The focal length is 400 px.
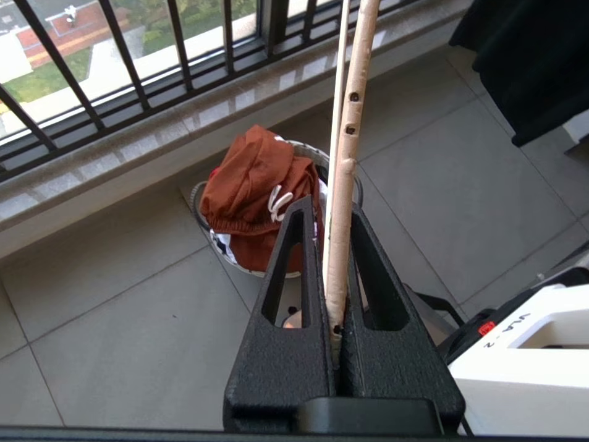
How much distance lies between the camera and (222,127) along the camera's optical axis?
1251 mm

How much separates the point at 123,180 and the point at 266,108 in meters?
0.499

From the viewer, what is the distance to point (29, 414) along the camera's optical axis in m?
1.134

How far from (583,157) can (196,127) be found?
1.532m

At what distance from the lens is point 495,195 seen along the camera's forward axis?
1534 millimetres

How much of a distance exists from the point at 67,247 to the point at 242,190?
730mm

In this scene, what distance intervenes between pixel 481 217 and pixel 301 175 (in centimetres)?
87.6

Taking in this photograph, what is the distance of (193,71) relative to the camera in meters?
1.131

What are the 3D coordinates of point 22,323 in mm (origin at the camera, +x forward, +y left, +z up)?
(1186, 822, -310)

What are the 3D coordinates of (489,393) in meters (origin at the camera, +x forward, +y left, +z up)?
(0.362, -0.176, -0.156)

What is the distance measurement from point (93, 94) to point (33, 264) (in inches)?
23.82

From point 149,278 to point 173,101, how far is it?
1.839ft

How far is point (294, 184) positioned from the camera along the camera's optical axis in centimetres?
93.6

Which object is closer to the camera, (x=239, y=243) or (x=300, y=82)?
(x=239, y=243)

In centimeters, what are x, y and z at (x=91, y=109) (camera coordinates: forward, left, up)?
(94.5, 48.2, 26.6)

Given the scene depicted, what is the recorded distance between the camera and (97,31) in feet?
2.668

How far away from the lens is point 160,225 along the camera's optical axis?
1.325 m

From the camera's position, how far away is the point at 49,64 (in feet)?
2.689

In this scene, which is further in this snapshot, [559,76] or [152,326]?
[152,326]

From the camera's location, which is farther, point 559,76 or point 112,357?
point 112,357

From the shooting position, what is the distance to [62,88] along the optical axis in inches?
35.64
